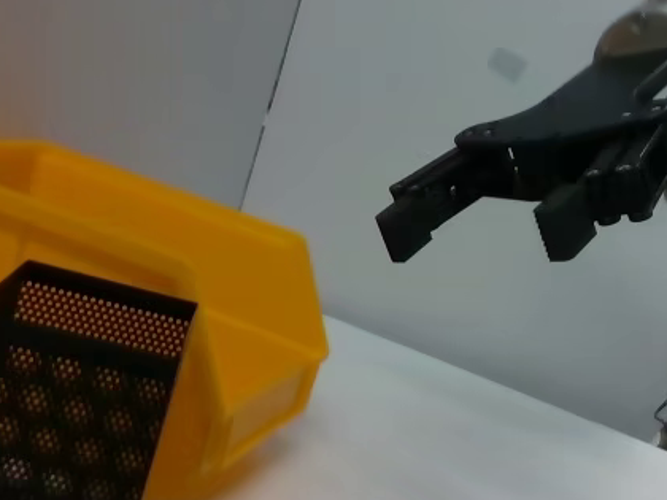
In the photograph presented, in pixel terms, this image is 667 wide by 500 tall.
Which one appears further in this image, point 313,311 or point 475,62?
point 475,62

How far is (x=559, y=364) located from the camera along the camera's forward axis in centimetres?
84.5

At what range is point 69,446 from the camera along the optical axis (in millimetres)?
347

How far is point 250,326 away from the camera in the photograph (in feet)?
1.86

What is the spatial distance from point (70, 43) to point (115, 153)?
0.11 m

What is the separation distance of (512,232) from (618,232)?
0.09 metres

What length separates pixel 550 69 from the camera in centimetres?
81.3

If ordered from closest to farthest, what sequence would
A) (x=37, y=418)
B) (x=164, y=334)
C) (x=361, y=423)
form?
1. (x=37, y=418)
2. (x=164, y=334)
3. (x=361, y=423)

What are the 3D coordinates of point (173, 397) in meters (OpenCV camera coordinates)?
(-0.071, 0.065, 0.438)

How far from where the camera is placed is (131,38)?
0.66 m

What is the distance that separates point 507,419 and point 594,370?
5.34 inches

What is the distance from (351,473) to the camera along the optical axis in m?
0.57

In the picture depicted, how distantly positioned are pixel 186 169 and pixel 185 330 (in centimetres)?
39.6

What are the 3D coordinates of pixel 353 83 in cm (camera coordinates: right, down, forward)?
(1.8, -15.0, 86.2)

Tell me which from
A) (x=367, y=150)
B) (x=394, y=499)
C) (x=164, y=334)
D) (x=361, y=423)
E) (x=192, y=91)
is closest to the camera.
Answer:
(x=164, y=334)

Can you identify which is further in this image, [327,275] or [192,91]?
[327,275]

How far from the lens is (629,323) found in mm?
824

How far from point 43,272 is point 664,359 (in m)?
0.59

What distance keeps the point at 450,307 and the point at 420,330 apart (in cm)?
3.6

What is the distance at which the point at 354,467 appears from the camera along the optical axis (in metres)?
0.58

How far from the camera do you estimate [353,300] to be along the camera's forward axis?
2.921 feet

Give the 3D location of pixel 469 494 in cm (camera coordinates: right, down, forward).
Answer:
(8.1, 14.6, 58.5)

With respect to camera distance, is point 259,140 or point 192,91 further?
point 259,140
